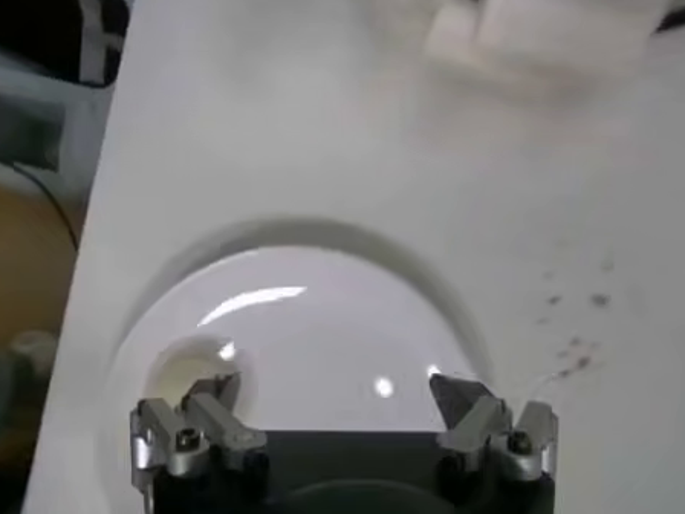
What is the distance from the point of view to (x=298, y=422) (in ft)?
1.38

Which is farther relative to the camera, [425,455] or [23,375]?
[23,375]

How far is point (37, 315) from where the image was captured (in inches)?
44.93

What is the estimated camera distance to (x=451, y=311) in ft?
1.42

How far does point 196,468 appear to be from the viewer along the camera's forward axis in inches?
5.38

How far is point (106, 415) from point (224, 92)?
0.924 feet

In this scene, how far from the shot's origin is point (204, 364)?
0.41m

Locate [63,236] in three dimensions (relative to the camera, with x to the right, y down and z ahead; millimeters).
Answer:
(-655, -48, 1132)

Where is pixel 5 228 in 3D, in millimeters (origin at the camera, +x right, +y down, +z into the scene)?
(-792, -67, 1123)

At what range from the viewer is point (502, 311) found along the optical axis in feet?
1.43

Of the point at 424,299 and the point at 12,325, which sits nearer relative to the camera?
the point at 424,299

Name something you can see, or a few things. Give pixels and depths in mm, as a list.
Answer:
- plate (323, 309): 414 mm

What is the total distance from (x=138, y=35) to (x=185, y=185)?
0.13 m

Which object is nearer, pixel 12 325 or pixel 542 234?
pixel 542 234

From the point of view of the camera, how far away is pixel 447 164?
431 mm

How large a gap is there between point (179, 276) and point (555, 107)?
1.146ft

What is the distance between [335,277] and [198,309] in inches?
4.50

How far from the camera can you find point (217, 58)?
1.363 ft
